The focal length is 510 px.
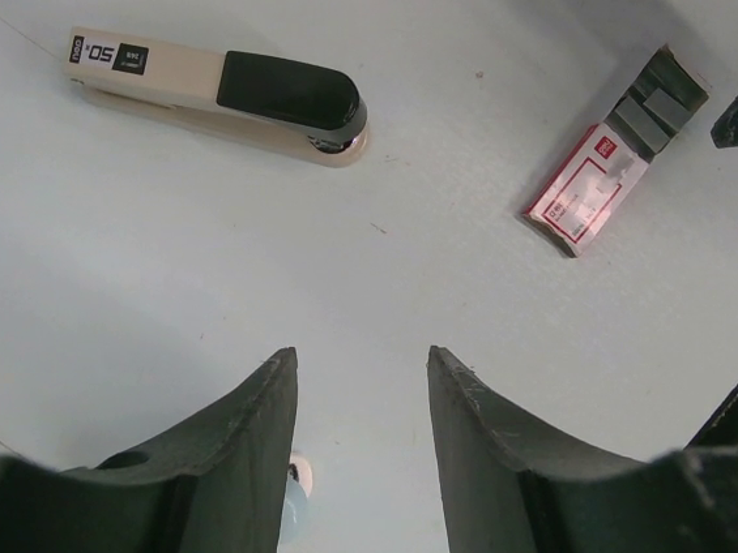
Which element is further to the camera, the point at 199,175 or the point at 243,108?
the point at 199,175

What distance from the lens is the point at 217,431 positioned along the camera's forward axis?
85mm

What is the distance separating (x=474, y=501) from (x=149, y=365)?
9.20 inches

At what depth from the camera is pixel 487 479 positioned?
0.077 m

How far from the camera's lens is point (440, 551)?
28.9 cm

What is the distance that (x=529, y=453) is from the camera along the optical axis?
2.78 inches

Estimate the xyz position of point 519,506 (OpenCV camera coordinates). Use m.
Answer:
(0.019, 0.028, 0.062)

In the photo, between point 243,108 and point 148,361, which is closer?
point 243,108

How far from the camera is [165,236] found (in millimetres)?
275

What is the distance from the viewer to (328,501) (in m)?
0.283

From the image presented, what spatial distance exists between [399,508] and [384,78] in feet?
0.789

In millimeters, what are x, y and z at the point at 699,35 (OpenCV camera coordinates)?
(191, -139, 295)

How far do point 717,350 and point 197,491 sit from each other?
1.098ft

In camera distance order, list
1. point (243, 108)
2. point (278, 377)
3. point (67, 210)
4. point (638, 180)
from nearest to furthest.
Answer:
point (278, 377) < point (243, 108) < point (67, 210) < point (638, 180)

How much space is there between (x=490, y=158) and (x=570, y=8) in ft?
0.314

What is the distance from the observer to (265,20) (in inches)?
10.83

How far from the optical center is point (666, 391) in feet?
0.984

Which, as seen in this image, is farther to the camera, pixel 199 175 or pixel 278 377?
pixel 199 175

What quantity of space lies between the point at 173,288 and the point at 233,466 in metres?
0.217

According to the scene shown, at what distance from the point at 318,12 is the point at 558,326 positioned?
21.9 centimetres

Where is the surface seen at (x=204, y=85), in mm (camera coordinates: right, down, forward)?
(-74, -86, 232)

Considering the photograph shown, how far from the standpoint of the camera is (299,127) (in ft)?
0.776

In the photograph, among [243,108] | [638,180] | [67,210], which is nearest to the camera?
[243,108]
